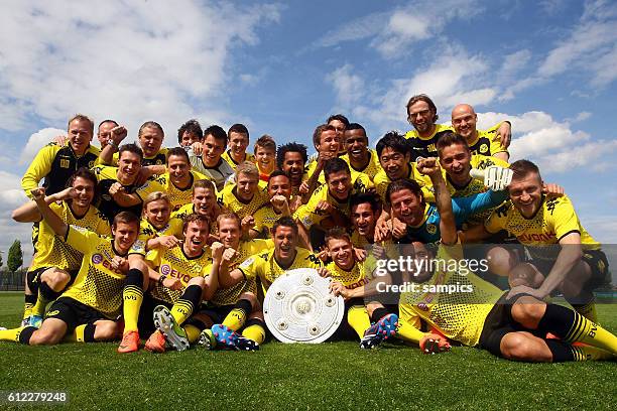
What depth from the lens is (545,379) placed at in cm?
306

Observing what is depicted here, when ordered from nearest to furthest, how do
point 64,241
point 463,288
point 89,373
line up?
point 89,373 < point 463,288 < point 64,241

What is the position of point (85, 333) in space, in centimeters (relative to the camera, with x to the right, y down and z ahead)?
(-234, 134, 480)

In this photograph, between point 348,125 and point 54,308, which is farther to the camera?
point 348,125

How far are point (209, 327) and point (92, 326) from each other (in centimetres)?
124

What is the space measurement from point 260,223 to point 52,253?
2.61 metres

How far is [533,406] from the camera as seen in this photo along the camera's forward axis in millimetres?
2516

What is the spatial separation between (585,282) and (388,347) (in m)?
2.01

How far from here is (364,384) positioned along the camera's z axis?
9.64 feet

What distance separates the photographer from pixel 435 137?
6211mm

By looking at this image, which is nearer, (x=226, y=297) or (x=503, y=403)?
(x=503, y=403)

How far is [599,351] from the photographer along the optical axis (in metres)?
3.73

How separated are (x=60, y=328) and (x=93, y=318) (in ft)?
1.34

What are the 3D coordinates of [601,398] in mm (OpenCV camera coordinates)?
(1694, 1117, 2652)

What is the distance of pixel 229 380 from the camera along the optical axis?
302 cm

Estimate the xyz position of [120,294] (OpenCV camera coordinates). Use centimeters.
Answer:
(-214, 101, 521)

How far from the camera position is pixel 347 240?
5.07 metres

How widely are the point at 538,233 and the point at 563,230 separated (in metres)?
0.29

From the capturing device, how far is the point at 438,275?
4543mm

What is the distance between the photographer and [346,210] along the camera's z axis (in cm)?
576

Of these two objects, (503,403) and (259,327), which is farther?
(259,327)

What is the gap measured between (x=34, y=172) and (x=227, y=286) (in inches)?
129

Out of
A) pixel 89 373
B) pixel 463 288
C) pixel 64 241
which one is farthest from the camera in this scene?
pixel 64 241
